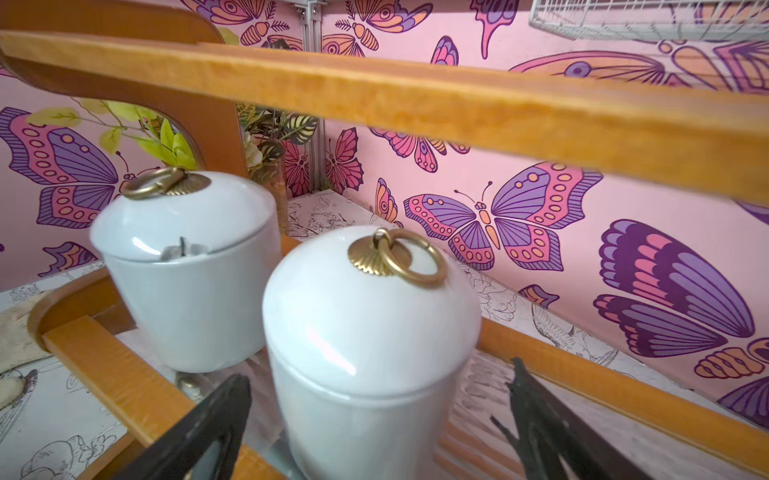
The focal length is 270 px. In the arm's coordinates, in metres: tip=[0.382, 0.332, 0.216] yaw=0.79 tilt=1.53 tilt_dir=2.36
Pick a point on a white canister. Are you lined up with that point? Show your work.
White canister: pixel (372, 339)
Where the gripper would land if lowered straight down: (379, 389)
Offset right in the picture ≈ -0.004 m
Offset up in the picture ≈ -0.006 m (measured in the arm's xy plane; from this camera angle, the point appears above the landing spot)
Picture right, in the arm's axes = (cos(yaw), sin(yaw)) = (cos(0.79), sin(0.79)) = (0.704, 0.710)
Picture up, in the arm's axes = (-sin(yaw), cos(yaw)) = (-0.710, 0.704)
Move = offset right × picture right + offset up × picture up = -0.004 × (0.704, 0.710) + (-0.006) × (-0.710, 0.704) = (0.001, -0.007) m
Goal = tip + move = (0.382, 0.332) + (0.001, -0.007) = (0.383, 0.325) m
Distance to move = √(0.001² + (-0.007)²) = 0.007 m
Lined up (within 0.02 m)? 0.007 < 0.02, so yes
